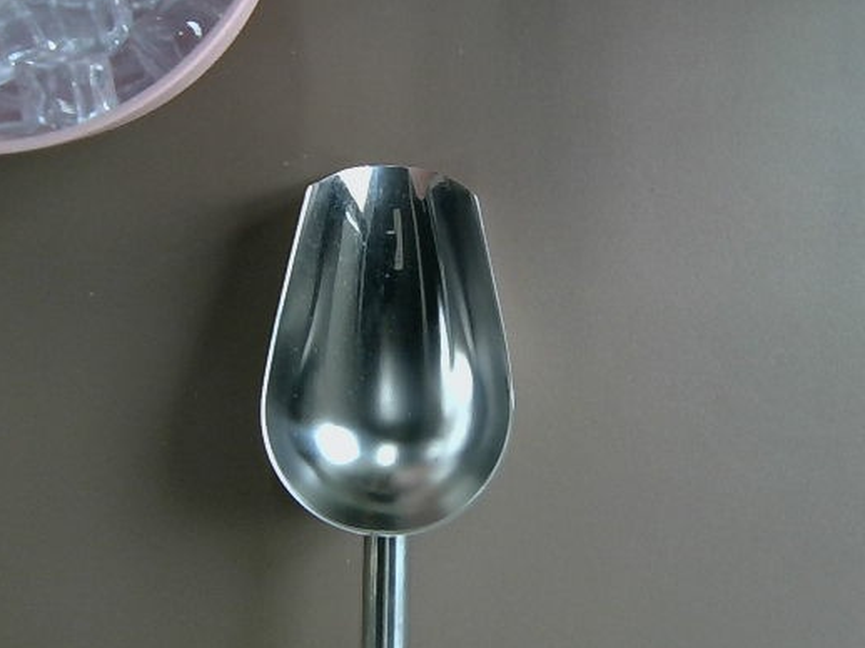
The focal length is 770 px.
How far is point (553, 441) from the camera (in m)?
0.350
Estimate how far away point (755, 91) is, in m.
0.347
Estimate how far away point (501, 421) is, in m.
0.309
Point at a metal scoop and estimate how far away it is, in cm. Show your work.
Pixel: (388, 383)
Edges: (263, 423), (510, 423)
Span in pixels = 510 - 263 = 247 px
True span ≈ 9.7 cm
Distance from the camera = focal length · true span / span in pixels = 770 · 9.7 / 247 = 30.2 cm
